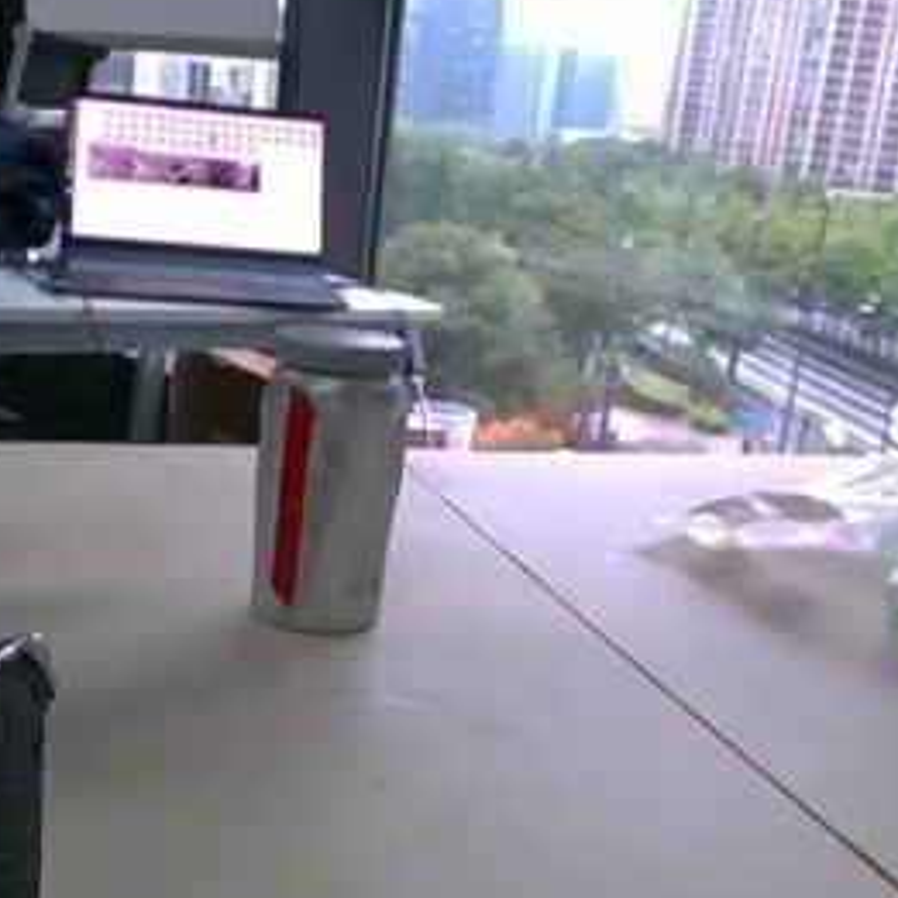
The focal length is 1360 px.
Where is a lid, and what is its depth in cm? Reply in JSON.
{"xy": [311, 345], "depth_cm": 49.0}
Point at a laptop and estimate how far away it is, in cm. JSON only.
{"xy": [190, 197], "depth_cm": 153.5}
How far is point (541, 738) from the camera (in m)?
0.437
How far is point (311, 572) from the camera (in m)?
0.494
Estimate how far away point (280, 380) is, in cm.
49.9
